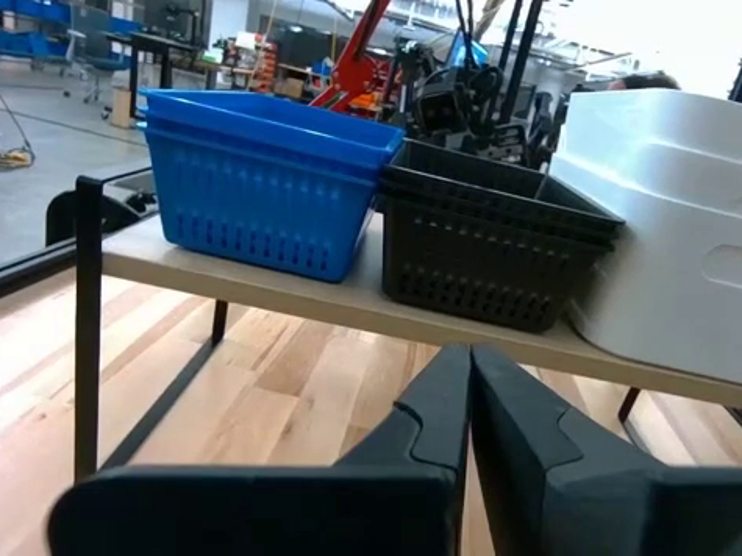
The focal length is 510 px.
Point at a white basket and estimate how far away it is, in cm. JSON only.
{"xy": [724, 297], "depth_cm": 23.9}
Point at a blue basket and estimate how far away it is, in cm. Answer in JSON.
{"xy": [267, 163], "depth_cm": 22.1}
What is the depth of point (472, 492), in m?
0.336
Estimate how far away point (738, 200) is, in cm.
21.9
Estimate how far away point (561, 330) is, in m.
0.274
